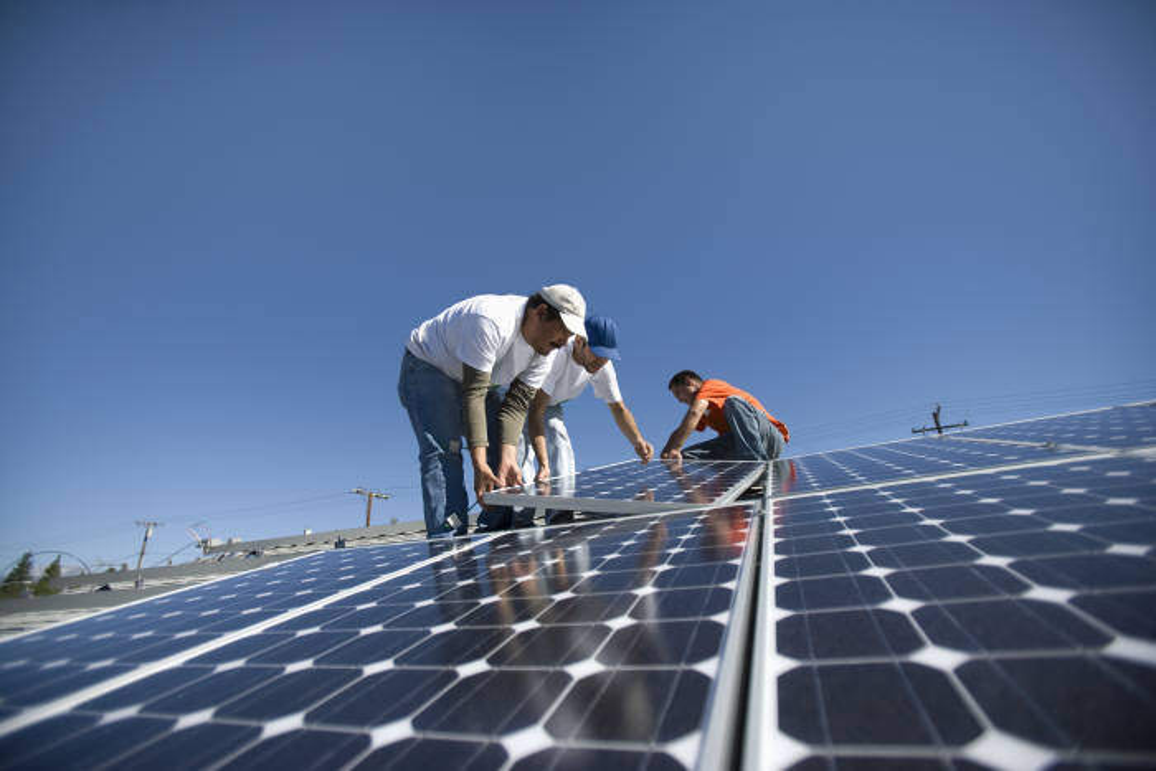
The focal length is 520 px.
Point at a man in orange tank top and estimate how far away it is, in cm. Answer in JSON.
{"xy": [725, 420], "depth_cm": 366.7}
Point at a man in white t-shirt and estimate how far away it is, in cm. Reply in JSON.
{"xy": [474, 387], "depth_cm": 242.0}
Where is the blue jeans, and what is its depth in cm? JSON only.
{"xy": [436, 441], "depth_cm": 255.3}
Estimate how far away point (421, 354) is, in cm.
259.2
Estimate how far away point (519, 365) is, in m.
2.734
